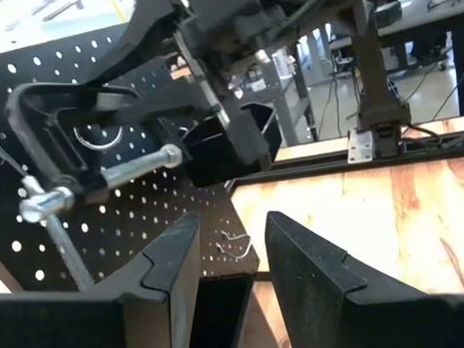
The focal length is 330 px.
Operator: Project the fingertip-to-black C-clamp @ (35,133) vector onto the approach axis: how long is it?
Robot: 2.3 inches.
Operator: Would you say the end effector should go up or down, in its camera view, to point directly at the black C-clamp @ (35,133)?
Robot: Up.
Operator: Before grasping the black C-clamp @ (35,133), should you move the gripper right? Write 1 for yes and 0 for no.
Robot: 0
